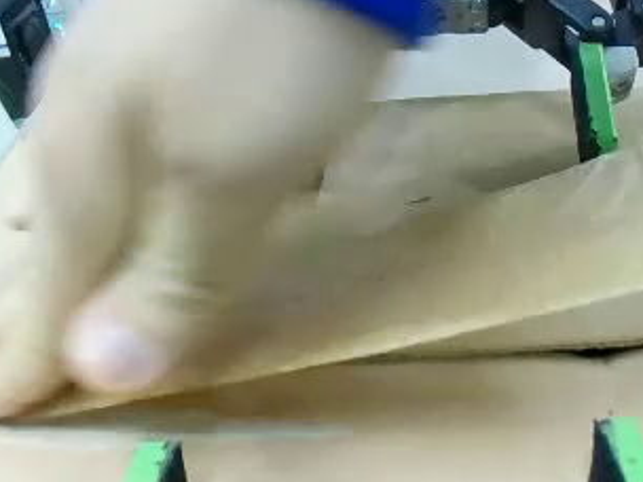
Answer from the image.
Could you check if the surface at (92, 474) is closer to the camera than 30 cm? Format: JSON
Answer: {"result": true}
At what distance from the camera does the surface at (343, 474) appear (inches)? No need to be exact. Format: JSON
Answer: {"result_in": 6}
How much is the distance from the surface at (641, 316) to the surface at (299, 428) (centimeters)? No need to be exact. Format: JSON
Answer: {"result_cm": 9}
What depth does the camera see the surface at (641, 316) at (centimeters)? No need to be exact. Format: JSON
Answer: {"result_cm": 18}
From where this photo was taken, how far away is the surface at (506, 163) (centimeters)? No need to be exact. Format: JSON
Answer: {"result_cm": 24}
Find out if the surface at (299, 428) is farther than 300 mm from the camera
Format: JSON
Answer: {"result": false}
